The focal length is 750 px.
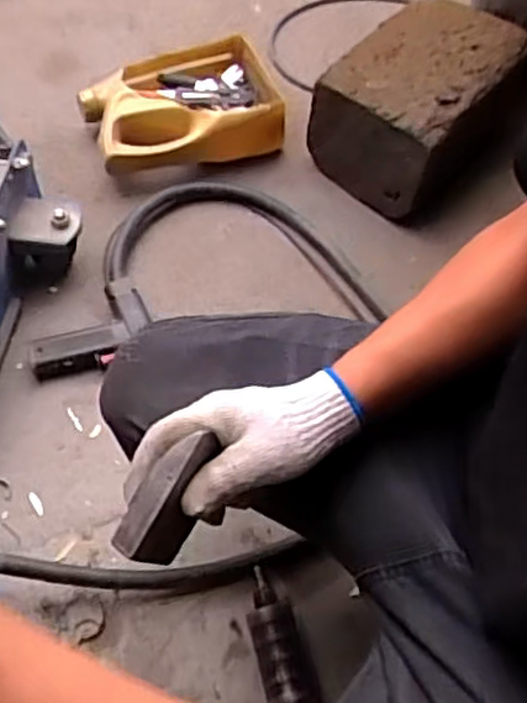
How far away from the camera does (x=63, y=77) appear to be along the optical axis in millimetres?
1264

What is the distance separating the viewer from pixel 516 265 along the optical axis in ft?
1.686

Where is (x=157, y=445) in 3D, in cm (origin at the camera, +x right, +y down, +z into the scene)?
(-6.9, 6.1, 49.1)

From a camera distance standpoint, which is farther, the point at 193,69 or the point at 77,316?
the point at 193,69

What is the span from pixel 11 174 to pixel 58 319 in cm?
19.5

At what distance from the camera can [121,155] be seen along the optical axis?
1.096 m

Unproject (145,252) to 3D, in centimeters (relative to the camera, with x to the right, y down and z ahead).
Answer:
(-16.8, -14.1, 105.9)

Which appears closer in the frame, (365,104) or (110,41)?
(365,104)

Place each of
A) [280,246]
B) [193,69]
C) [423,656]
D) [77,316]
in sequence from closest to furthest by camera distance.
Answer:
1. [423,656]
2. [77,316]
3. [280,246]
4. [193,69]

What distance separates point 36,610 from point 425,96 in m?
0.818

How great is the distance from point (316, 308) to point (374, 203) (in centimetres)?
20.5

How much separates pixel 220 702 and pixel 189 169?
731 millimetres

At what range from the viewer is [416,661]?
1.556ft

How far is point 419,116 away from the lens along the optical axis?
101.6 centimetres

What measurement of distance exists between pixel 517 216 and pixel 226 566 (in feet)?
1.619

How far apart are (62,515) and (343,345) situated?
0.433m

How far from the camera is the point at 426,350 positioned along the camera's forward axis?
51.6cm

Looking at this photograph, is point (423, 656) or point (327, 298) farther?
point (327, 298)

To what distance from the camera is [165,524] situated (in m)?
0.485

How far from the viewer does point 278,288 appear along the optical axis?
1.060 meters

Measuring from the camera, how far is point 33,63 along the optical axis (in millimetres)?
1256

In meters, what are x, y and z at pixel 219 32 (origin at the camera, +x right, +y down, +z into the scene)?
(-0.082, -0.593, 1.370)

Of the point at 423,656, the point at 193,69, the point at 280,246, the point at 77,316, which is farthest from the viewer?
the point at 193,69
